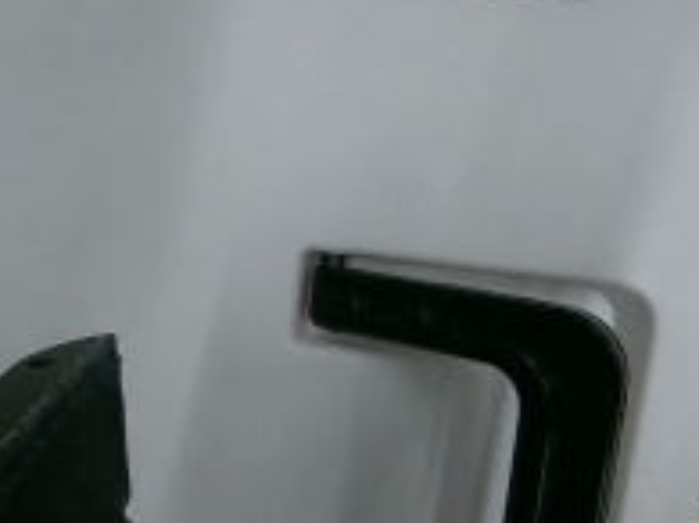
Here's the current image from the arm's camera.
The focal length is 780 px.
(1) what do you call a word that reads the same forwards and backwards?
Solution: It's called a palindrome.
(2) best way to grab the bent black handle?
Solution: Grip across its straight section
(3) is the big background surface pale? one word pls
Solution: Yes
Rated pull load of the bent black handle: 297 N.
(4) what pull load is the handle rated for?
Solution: 297 N
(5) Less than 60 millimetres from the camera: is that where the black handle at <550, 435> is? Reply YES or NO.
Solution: NO
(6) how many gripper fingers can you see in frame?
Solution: One
